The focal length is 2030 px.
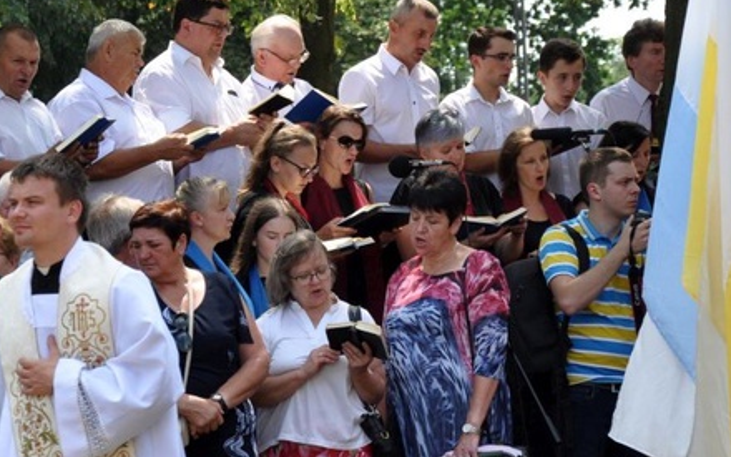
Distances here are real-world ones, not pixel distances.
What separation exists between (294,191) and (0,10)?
49.6ft

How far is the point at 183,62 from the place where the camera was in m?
9.39

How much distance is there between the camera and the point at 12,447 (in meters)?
6.54

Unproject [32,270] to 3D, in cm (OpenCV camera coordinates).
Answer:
(-108, 13, 662)

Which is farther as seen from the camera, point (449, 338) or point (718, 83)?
point (449, 338)

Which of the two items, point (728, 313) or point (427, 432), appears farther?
point (427, 432)

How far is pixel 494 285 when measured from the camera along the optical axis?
8188mm

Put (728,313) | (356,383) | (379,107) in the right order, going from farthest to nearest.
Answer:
(379,107)
(356,383)
(728,313)

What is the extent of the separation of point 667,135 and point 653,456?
1101mm

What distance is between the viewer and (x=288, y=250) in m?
7.86

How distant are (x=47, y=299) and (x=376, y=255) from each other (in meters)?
2.70

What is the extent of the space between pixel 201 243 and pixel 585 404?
1.75 m

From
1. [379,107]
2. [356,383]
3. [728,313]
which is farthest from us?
[379,107]

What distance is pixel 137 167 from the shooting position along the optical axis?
8622 mm

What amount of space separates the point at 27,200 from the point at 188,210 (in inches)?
55.3

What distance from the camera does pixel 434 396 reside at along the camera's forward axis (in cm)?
808

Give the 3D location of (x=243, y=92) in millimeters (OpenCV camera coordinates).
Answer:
(-584, -652, 9724)

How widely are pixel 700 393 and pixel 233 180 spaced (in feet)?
10.3

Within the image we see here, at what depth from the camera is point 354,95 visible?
987cm

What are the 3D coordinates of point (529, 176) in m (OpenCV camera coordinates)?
(0.75, -0.23, 9.23)

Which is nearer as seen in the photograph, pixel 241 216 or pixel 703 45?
pixel 703 45

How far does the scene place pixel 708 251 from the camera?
6611mm

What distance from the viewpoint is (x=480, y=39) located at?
10.2 meters
